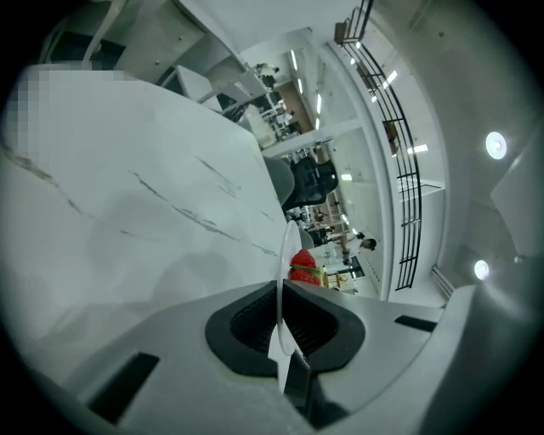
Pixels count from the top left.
In this image, which is closer: the surface at 393,195 or the surface at 232,285?

I'd say the surface at 232,285.

Which object, the surface at 208,251 or the surface at 385,196, has more distance to the camera?

I think the surface at 385,196.

Which of the two, the surface at 378,172 or the surface at 238,211, is further from the camera?

The surface at 378,172 sits farther back.

